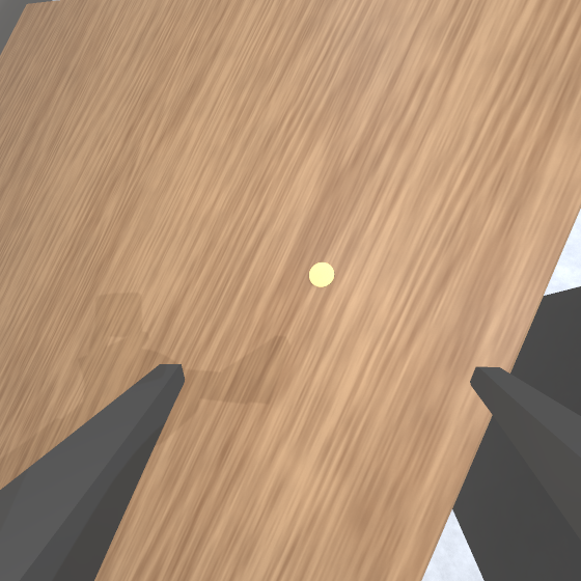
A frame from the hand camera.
Question: Judging by depth only, is the coin at (322, 274) nearer to the viewer than the spot at (213, 68)?
Answer: Yes

Question: quick q: the spot at (464, 556) under 53 centimetres from the cam?
Answer: No

Question: Check if the spot at (198, 399) is closer to camera than the spot at (548, 523).
Answer: Yes

Question: Which of the spot at (557, 392) and the spot at (8, 77) is at the greater distance from the camera?
Answer: spot at (557, 392)

Question: Camera-to-spot at (358, 555) range, in cm? Number only.
Answer: 18

